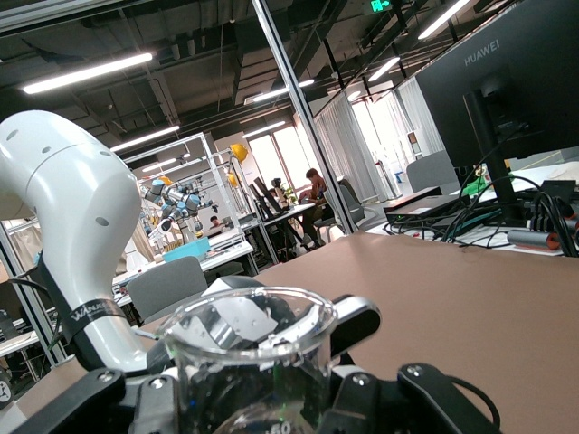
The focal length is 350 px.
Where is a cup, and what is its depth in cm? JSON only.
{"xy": [230, 366], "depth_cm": 9.6}
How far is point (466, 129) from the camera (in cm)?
96.1
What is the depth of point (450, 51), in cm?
90.9
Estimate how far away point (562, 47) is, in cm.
65.2
